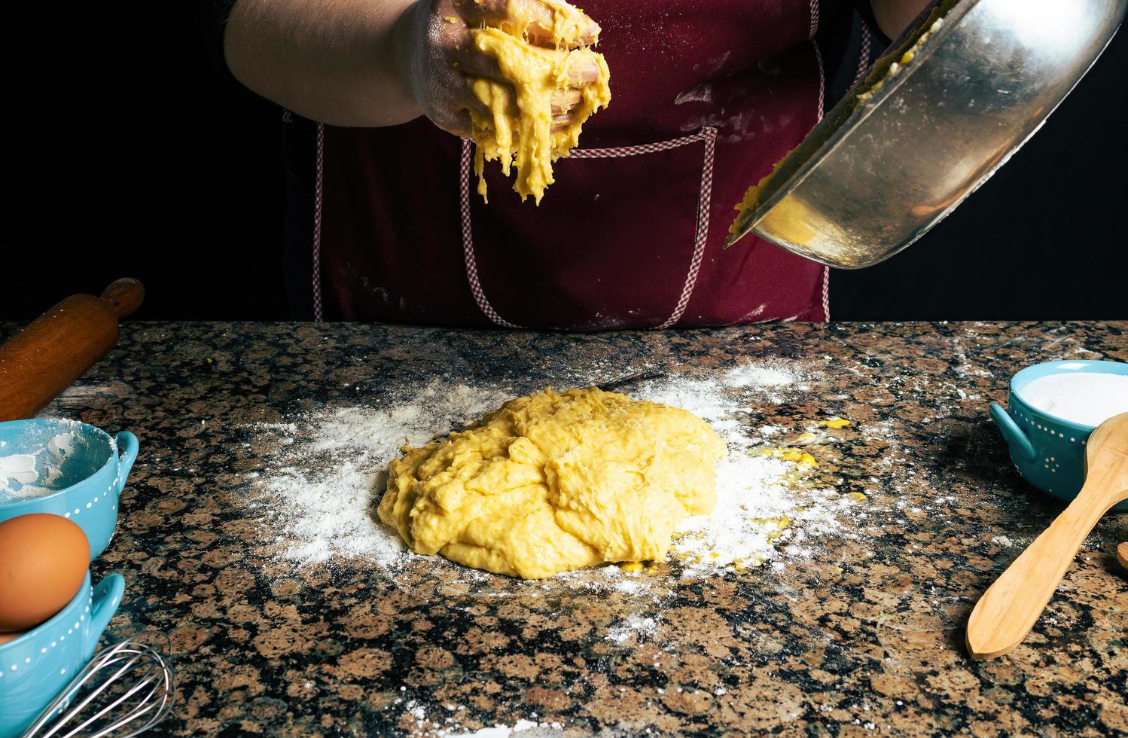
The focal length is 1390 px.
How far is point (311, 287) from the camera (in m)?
1.294
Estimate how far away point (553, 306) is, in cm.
119.8
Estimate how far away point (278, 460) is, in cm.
98.5
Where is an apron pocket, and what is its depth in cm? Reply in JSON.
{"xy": [592, 238], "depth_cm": 117.7}
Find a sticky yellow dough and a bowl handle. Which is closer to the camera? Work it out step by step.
Sticky yellow dough: at (555, 486), depth ≈ 90.4 cm
Bowl handle: at (104, 607), depth ≈ 75.7 cm
Comparison: 75.7 < 90.4
Closer to the camera: bowl handle
